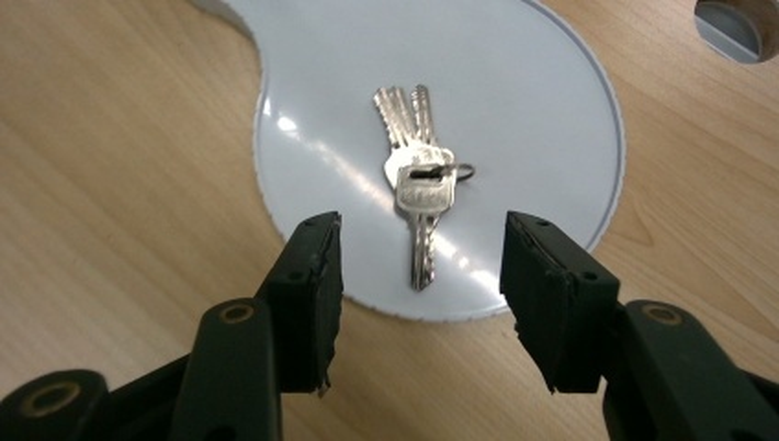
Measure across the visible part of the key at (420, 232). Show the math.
Real size: about 5.3 cm
Endpoints: (415, 287), (427, 164)
Apparent size = sqrt((427 - 415)^2 + (287 - 164)^2) = 124 px
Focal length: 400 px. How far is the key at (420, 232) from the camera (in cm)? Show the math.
Distance = focal length * real size / apparent size = 400 * 5.3 / 124 = 17.1 cm
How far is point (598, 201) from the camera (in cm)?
17.8
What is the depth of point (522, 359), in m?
0.175
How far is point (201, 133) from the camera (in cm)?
19.3
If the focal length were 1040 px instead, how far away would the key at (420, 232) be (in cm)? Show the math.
Distance = focal length * real size / apparent size = 1040 * 5.3 / 124 = 44.5 cm
